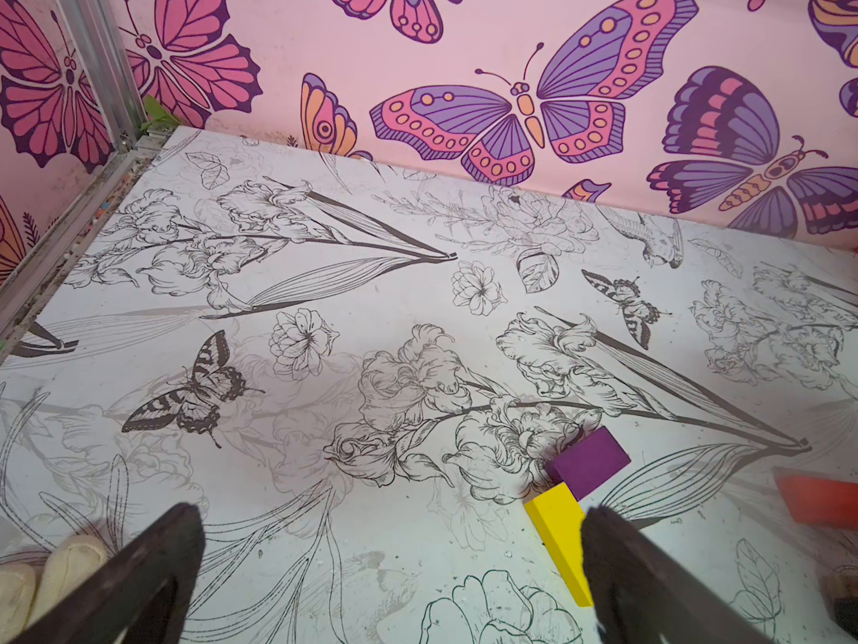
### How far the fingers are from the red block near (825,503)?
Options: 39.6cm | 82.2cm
39.6cm

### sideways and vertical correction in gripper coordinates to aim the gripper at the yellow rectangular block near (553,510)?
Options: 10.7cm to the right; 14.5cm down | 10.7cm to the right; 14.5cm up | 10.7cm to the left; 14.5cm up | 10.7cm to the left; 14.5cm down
10.7cm to the right; 14.5cm down

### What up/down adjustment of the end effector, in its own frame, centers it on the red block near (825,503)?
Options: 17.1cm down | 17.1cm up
17.1cm down

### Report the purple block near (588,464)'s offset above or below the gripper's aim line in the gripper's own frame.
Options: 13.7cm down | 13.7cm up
13.7cm down

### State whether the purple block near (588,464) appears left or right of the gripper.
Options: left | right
right

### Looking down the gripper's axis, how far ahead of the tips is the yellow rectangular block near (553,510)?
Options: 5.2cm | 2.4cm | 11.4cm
11.4cm

